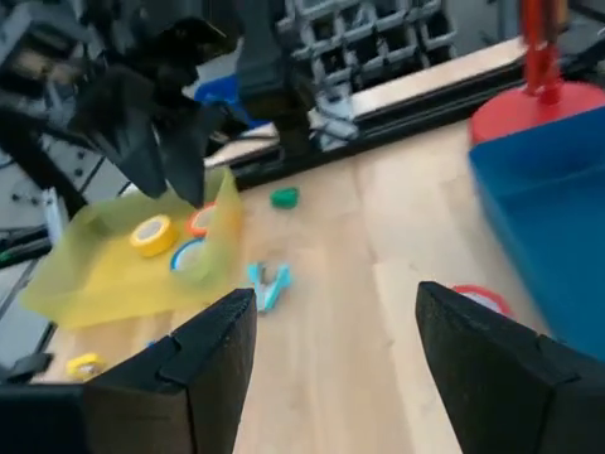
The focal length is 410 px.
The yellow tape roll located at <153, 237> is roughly 2.4 in across.
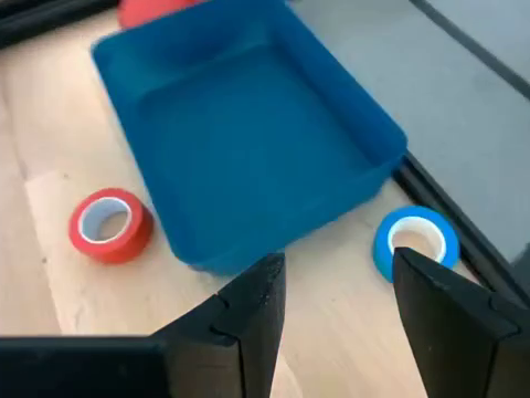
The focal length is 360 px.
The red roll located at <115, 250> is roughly 2.6 in across.
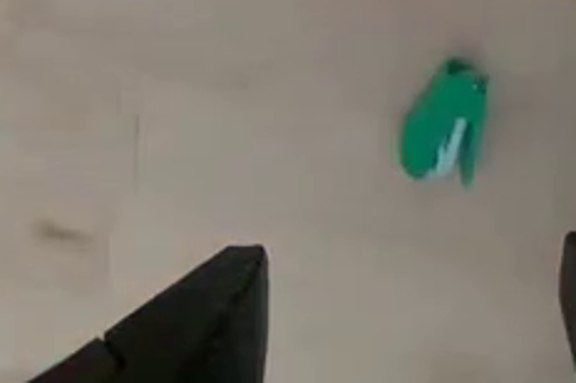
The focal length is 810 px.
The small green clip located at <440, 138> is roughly 1.0 in across.
